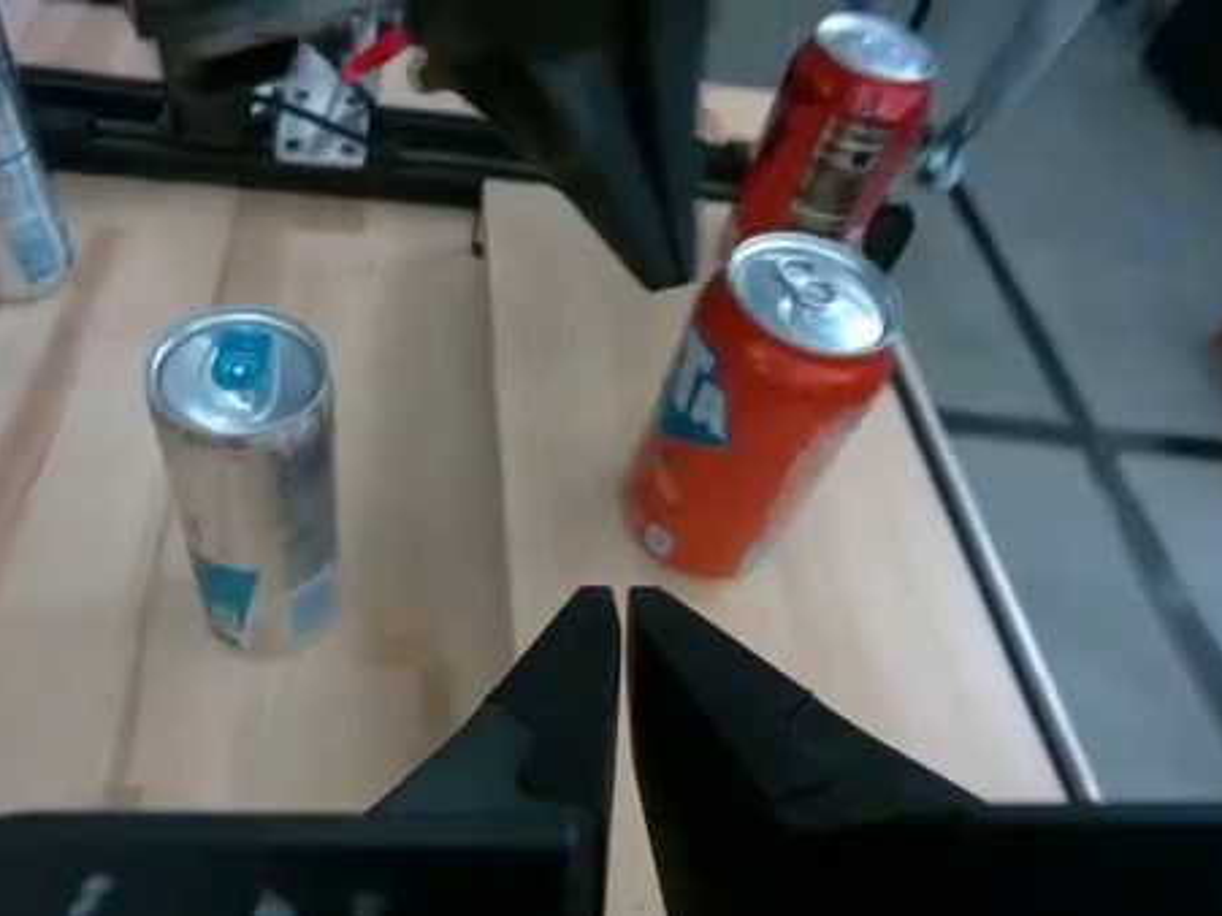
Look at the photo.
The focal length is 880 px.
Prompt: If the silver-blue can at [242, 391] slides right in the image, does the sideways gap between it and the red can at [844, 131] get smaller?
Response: Yes.

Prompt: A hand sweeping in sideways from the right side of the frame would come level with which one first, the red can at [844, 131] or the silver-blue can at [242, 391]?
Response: The red can.

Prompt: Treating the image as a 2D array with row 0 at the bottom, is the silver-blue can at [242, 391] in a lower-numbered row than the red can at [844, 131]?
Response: Yes.

